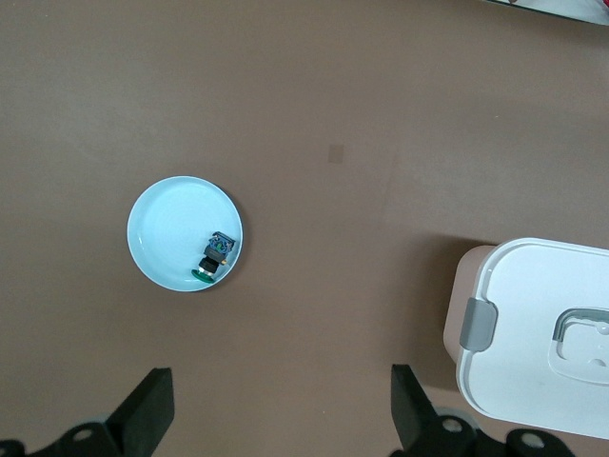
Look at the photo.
**Question:** Locate the light blue plate and estimate the distance from the camera (cm).
**Answer:** (163, 229), 60 centimetres

**Question:** Point to a white lidded box, then give the depth in cm.
**Answer:** (542, 333), 45 centimetres

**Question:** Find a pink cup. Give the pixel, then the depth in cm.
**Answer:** I can't tell, because I don't see any pink cup.

